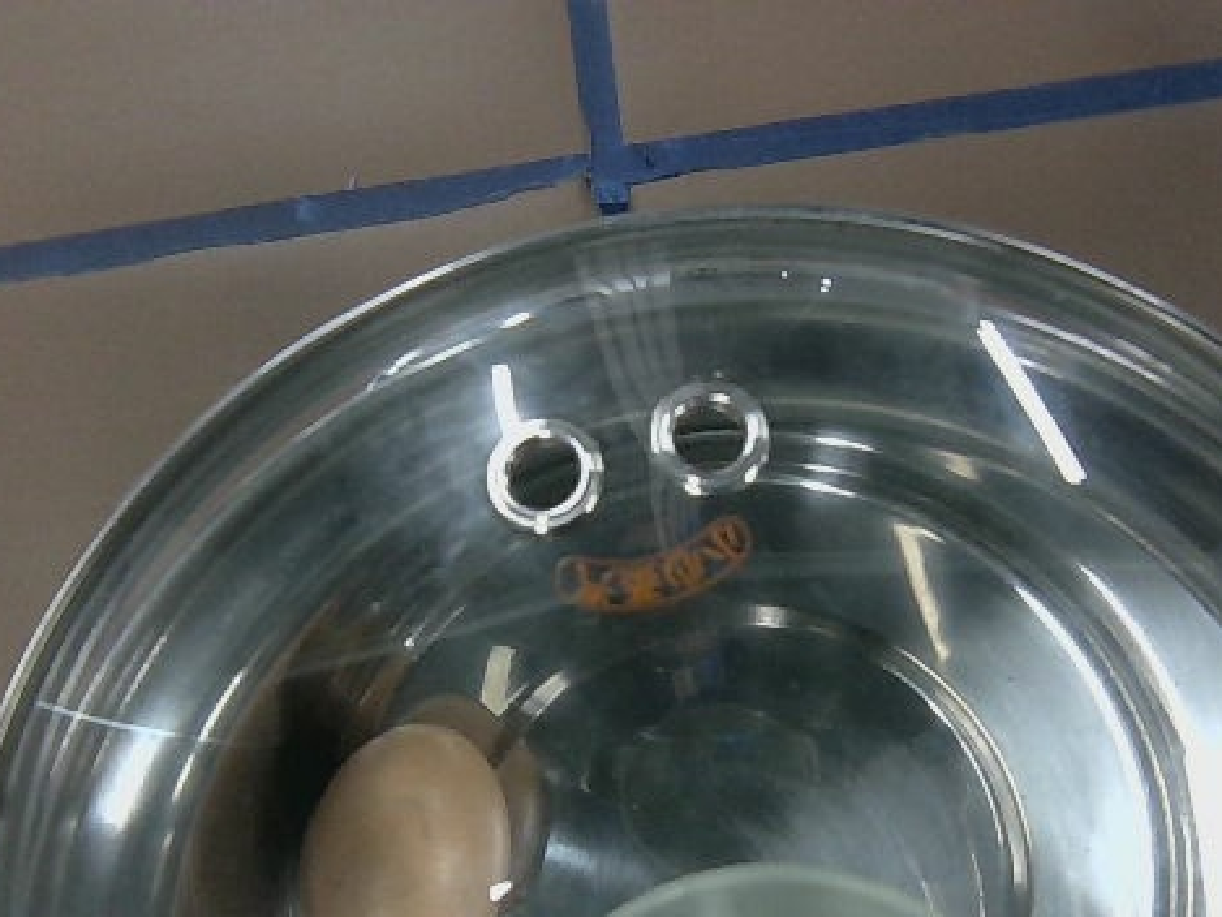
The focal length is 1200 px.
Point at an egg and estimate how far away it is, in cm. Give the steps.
Position in the image: (405, 860)
Edge pixels: (300, 864), (509, 864)
Size in the image = 509 - 300 = 209 px
True size: about 4.2 cm
Distance = focal length * true size / size in the image = 1200 * 4.2 / 209 = 24.1 cm
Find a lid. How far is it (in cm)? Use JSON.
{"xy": [874, 548], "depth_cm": 24.4}
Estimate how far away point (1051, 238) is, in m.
0.309
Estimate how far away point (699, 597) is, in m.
0.254
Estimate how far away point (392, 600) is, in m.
0.224
